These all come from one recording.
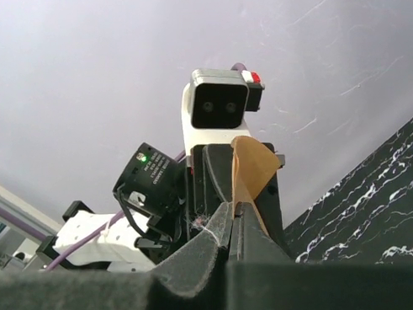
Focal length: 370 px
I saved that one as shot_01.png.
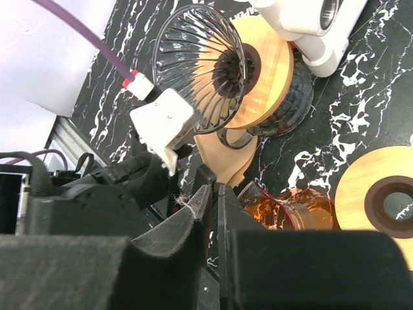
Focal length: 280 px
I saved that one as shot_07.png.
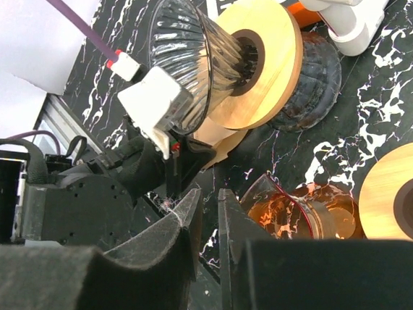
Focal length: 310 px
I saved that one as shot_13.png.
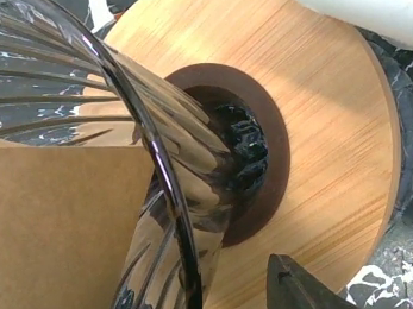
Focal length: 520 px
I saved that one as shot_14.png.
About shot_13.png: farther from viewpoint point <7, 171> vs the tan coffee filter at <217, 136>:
The tan coffee filter at <217, 136>.
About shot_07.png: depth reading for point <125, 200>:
21.4cm.
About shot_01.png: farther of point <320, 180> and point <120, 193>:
Point <320, 180>.
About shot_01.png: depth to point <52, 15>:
67.8cm.
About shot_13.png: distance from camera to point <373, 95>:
31.2cm.
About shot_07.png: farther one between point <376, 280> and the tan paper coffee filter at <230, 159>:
The tan paper coffee filter at <230, 159>.
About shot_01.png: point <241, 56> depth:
72.8cm.
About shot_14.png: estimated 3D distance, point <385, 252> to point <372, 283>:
1.7cm.
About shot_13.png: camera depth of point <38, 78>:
71.0cm.
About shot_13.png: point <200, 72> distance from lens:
27.8cm.
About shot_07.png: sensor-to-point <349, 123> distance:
31.8cm.
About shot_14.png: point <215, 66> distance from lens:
16.7cm.
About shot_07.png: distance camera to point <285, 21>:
21.6cm.
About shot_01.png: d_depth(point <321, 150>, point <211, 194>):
55.9cm.
